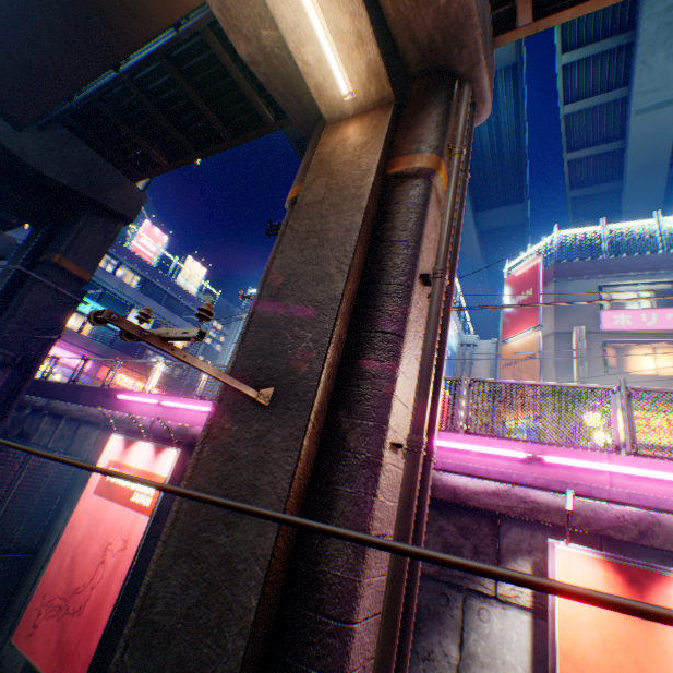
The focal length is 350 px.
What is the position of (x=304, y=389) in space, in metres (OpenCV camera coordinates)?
(-0.39, 0.67, 4.34)

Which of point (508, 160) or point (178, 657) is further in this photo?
point (508, 160)

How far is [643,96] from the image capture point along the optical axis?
19.3 m

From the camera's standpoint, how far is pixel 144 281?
35255 mm

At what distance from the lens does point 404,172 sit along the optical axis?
19.7 ft

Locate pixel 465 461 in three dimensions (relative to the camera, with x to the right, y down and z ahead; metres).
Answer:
(2.21, 2.15, 5.91)

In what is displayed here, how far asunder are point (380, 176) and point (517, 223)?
104ft

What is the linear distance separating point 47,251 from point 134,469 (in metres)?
10.1

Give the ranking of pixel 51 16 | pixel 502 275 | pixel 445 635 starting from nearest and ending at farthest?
pixel 445 635, pixel 51 16, pixel 502 275

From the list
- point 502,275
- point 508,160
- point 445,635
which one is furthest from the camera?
point 502,275

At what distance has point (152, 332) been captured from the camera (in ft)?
11.0

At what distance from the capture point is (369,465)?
400 cm

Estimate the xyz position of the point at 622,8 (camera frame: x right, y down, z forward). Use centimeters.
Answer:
(1447, -1658, 1766)

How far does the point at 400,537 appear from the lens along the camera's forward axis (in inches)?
148

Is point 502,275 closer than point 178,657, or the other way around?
point 178,657

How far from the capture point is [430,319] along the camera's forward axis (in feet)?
16.1

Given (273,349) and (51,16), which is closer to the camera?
(273,349)

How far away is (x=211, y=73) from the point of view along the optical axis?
1015 cm

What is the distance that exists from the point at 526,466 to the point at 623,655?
91.5 inches

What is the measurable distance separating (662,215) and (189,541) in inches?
1470

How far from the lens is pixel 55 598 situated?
7321 millimetres

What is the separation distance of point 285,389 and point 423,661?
13.8 feet

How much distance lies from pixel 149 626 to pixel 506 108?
1227 inches
